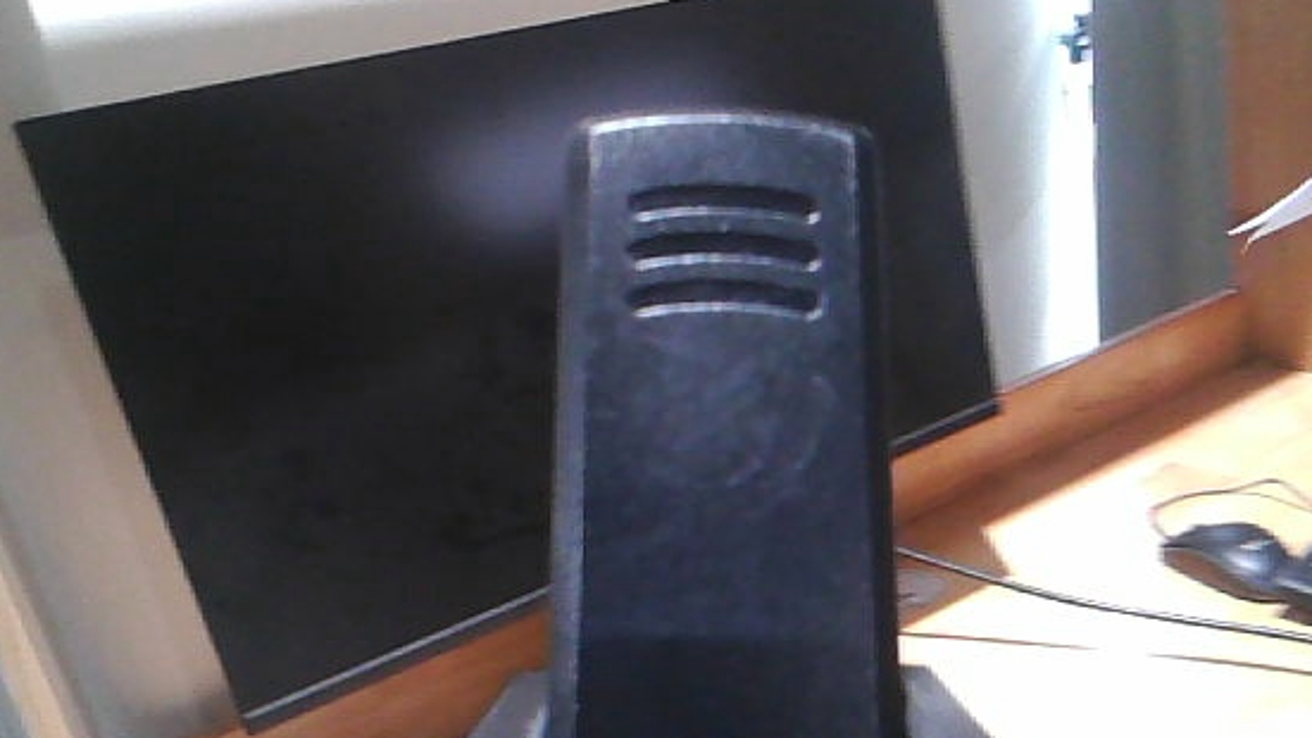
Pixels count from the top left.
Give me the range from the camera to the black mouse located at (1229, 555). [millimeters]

Its depth is about 860 mm.

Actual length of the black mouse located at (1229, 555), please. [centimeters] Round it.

9 cm or so.

